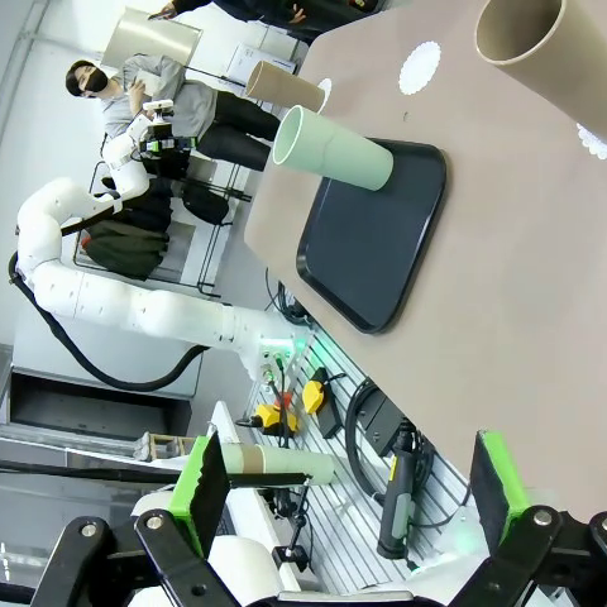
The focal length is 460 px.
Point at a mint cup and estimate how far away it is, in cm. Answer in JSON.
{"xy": [311, 144], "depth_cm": 56.9}
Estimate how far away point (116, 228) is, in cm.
379.0
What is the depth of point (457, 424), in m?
0.462
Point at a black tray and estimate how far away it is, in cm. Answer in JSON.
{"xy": [364, 239], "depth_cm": 67.6}
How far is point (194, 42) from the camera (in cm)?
347.3
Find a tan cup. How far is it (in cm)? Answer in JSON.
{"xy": [544, 43], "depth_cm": 23.3}
